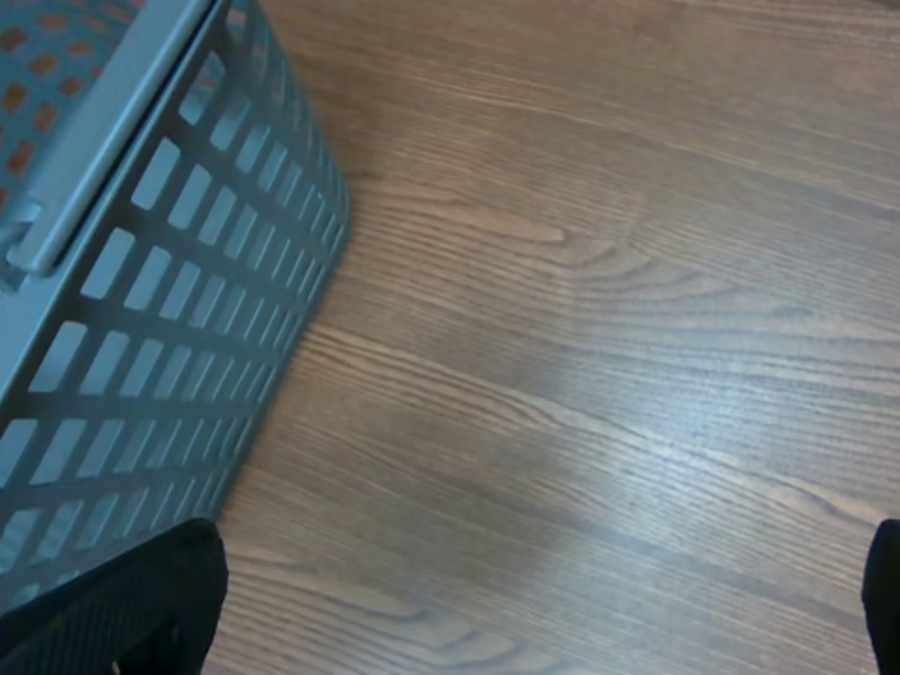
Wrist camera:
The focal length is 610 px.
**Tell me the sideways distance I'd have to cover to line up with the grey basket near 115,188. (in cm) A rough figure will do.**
left: 13 centimeters

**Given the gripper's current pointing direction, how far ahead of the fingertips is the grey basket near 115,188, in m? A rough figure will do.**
about 0.12 meters

